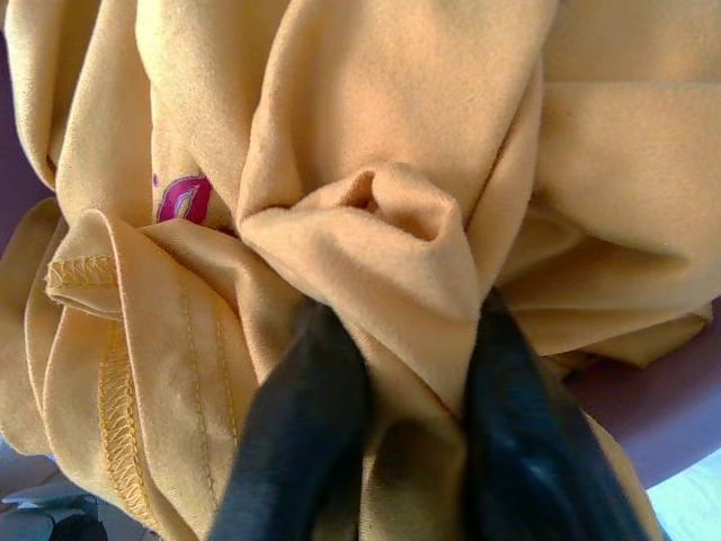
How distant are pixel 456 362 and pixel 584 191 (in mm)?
36

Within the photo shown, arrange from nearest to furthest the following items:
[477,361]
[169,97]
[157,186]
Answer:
[477,361], [169,97], [157,186]

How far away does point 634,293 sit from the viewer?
0.083 metres

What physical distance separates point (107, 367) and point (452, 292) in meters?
0.077

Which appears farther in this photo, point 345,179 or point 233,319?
point 233,319

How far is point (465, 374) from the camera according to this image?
0.205 feet

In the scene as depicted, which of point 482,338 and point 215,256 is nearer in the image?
point 482,338

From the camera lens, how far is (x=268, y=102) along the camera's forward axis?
0.075 metres

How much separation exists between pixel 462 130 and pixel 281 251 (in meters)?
0.033

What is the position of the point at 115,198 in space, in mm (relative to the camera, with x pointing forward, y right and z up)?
(111, -59, 15)

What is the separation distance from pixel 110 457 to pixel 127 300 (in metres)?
0.033

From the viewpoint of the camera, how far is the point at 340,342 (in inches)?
2.49

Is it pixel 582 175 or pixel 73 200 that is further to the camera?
pixel 73 200

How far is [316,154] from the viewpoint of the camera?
0.079 metres

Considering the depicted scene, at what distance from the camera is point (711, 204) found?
65 mm

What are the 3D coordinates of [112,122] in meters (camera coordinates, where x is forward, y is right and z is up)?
(0.107, -0.058, 0.032)

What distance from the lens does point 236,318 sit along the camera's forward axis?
9.4 centimetres

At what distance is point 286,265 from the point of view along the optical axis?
0.226ft

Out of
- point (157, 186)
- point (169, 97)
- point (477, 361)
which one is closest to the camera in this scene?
point (477, 361)

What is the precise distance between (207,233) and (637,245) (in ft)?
0.268

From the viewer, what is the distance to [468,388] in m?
0.062

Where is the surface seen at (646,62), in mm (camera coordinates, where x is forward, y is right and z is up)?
(73, 46, 31)
